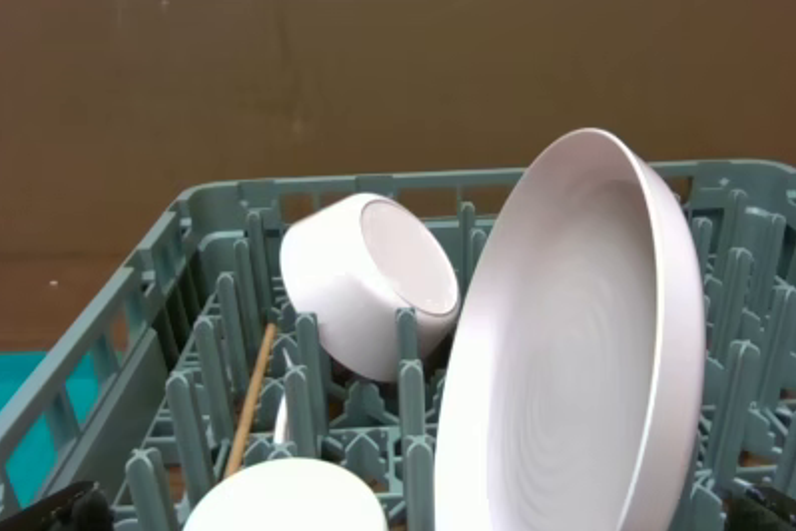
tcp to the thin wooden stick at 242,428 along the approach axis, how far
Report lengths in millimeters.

Approximately 226 millimeters.

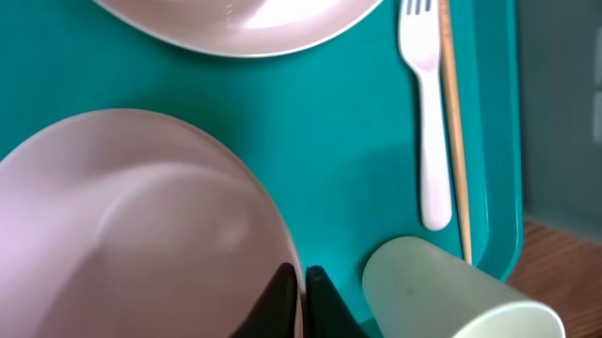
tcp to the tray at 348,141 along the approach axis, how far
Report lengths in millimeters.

Approximately 103 millimeters.

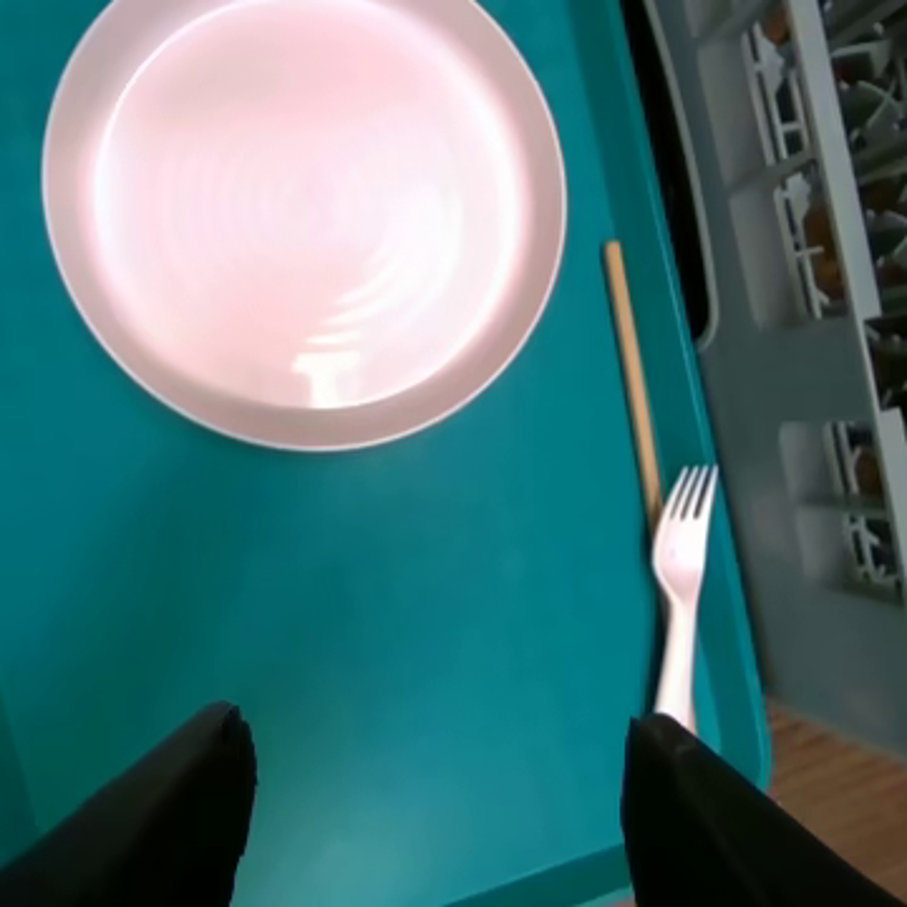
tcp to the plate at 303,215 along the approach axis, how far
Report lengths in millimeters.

Approximately 246 millimeters.

